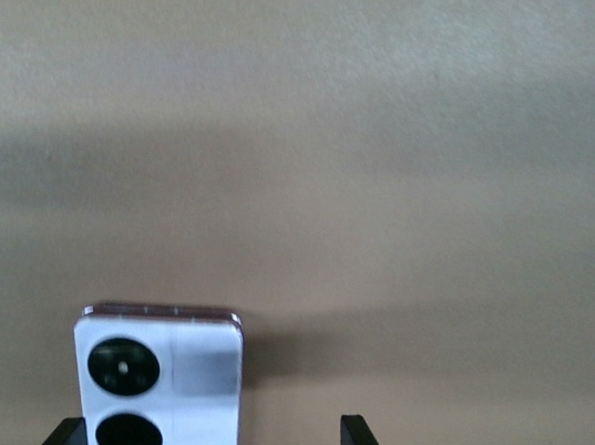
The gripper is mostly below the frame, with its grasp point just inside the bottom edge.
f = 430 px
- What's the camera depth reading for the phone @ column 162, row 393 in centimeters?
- 18.8 cm.
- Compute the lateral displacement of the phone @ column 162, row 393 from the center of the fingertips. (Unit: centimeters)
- It's 2.4 cm left.
